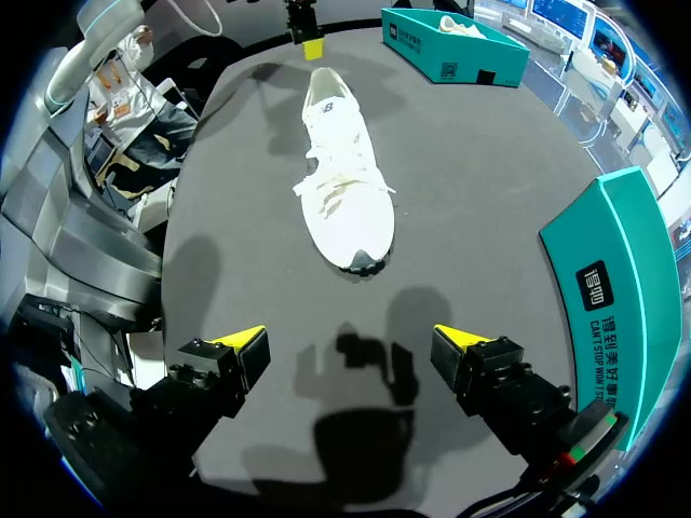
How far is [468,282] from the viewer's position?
248mm

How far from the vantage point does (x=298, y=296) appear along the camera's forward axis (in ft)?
0.878

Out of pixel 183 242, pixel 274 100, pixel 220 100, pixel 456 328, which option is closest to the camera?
pixel 456 328

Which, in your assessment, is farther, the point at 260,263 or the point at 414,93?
the point at 414,93

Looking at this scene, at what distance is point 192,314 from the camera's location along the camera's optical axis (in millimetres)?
273

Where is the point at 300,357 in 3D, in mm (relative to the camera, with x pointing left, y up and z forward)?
(57, -127, 239)

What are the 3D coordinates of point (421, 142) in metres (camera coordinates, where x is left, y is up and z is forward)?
(-0.117, 0.172, 0.335)

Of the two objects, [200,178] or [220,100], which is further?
[220,100]

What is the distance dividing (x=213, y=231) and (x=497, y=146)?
50.7 centimetres

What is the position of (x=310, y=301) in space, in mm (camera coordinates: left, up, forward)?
(47, -63, 263)

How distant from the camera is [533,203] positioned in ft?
0.890

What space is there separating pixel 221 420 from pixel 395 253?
1.093 feet

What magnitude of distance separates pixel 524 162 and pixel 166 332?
0.678m

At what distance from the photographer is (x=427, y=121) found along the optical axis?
0.354 metres

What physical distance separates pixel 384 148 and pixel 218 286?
1.072 feet

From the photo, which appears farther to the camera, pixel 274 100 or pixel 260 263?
pixel 274 100

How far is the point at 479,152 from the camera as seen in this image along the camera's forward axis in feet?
1.038

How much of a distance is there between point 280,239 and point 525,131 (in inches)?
20.50

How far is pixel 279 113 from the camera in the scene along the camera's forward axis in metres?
0.415

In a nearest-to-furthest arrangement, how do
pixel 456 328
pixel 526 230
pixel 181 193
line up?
pixel 456 328
pixel 526 230
pixel 181 193

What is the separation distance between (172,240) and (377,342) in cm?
38.9

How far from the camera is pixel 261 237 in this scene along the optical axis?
0.304m

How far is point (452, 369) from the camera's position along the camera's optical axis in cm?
8.4
